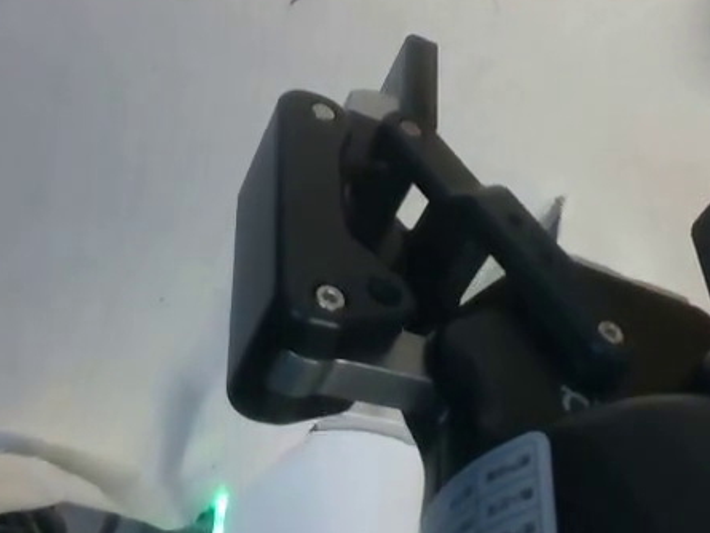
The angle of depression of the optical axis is 50°.
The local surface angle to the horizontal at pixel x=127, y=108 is 0°.
